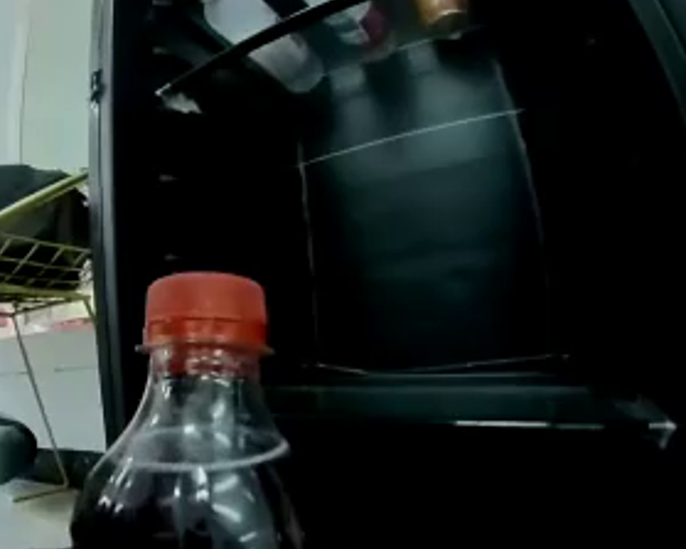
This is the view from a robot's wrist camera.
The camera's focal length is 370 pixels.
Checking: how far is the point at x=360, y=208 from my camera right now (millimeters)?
509
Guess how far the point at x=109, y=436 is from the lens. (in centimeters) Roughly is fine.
21
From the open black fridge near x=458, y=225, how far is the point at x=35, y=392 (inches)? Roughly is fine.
35
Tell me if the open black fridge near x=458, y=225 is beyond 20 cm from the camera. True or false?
true
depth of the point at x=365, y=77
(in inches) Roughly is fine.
21
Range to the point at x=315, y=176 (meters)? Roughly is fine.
0.53
